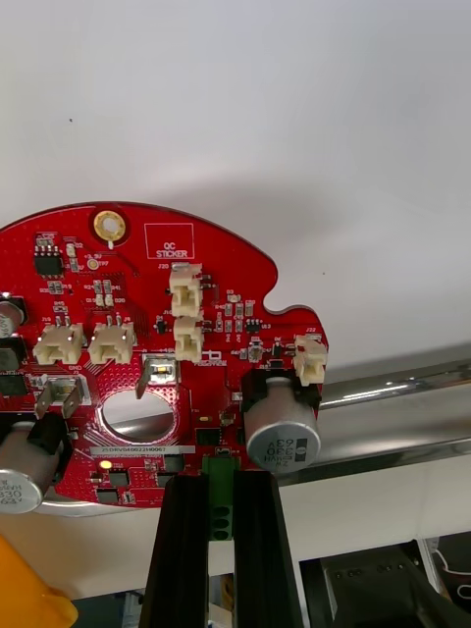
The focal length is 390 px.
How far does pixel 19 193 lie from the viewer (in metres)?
0.117

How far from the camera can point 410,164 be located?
120 mm

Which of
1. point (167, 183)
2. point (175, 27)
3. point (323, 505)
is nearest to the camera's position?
point (175, 27)

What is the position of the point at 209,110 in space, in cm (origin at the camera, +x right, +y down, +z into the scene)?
(-0.5, -5.5, 10.9)

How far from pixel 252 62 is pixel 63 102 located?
0.053 metres

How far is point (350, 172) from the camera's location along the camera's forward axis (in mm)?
120

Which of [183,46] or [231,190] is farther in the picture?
[231,190]

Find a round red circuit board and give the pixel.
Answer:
(147, 324)

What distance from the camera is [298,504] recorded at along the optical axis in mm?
216

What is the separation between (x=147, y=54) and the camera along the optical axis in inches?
3.97

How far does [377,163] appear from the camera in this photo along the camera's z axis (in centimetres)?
11.9

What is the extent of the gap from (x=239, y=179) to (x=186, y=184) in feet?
0.054

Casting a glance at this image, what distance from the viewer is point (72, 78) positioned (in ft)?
0.336

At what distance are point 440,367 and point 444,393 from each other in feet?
0.037

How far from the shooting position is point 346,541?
0.243 metres

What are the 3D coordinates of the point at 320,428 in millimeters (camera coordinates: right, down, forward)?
(39, 51, 158)

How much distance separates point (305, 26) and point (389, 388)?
134 mm

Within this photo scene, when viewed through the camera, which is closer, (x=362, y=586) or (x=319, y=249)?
(x=319, y=249)
